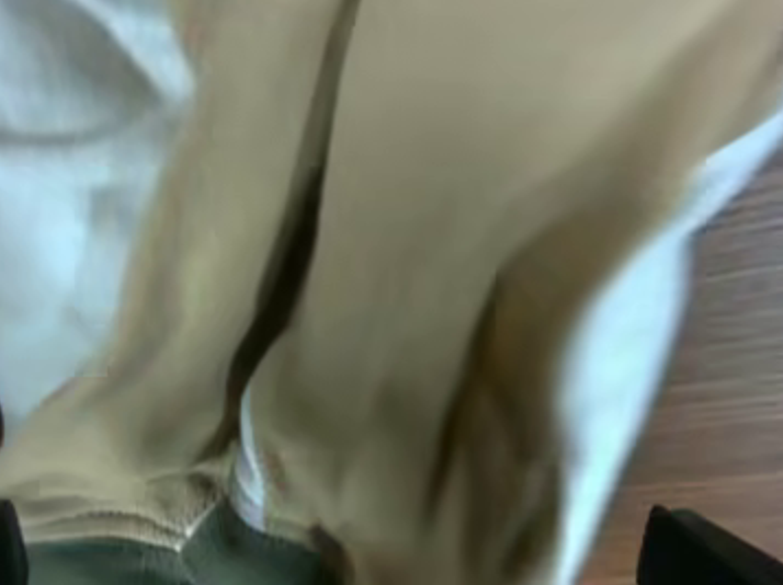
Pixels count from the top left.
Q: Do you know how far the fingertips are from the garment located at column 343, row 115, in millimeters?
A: 69 millimeters.
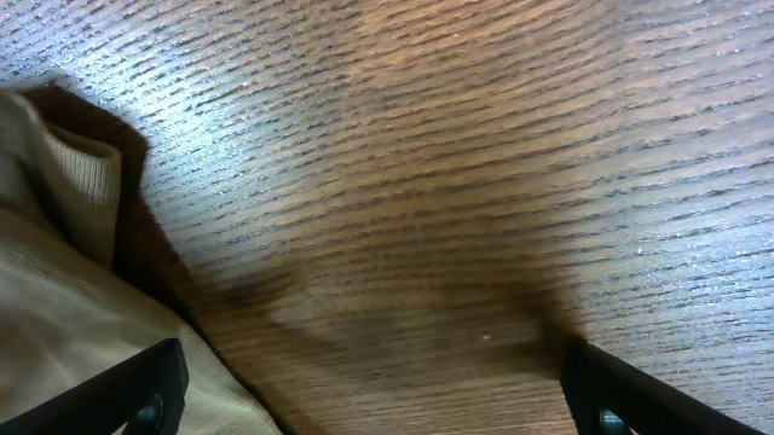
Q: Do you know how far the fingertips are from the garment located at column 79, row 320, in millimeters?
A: 81 millimeters.
